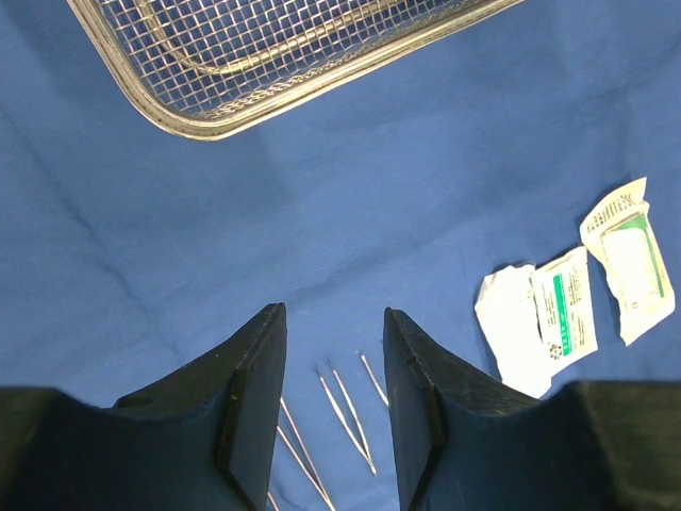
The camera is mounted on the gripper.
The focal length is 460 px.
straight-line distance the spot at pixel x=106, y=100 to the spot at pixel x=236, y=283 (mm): 103
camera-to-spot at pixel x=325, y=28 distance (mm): 220
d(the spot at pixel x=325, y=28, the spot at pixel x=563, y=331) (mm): 262
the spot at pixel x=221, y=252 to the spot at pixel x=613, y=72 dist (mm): 266
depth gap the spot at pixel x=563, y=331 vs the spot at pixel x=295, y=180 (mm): 96
